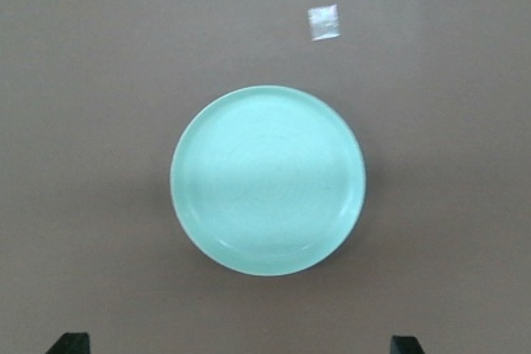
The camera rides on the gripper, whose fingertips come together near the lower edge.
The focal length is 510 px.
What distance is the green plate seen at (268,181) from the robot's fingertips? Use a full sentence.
The gap from the gripper tips to the green plate seen at (268,181) is around 336mm.
